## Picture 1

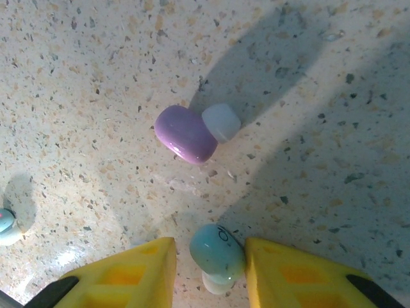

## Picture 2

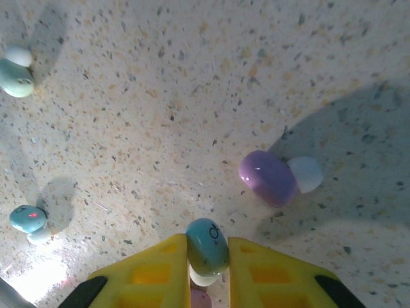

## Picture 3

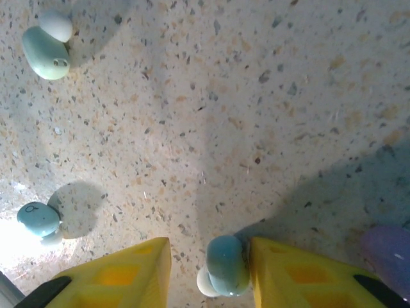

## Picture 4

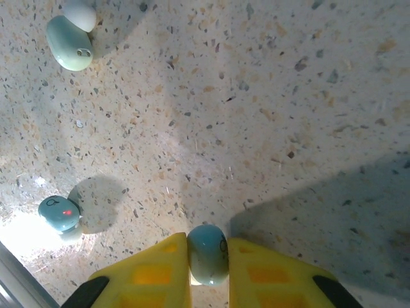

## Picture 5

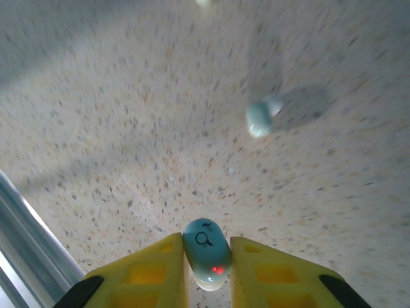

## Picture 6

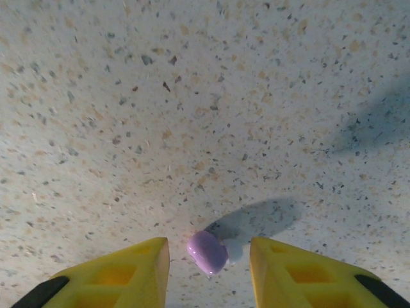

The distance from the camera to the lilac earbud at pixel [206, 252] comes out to 11.2 cm.
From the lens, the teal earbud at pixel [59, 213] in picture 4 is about 12.6 cm away.
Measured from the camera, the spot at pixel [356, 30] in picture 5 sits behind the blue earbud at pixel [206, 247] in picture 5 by 7.0 cm.
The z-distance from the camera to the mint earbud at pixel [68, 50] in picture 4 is 9.9 cm.
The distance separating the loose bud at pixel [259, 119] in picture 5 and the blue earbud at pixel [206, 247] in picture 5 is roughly 9.0 cm.
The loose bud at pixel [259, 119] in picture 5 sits 14.7 cm from the camera.
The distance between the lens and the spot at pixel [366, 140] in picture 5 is 14.4 cm.
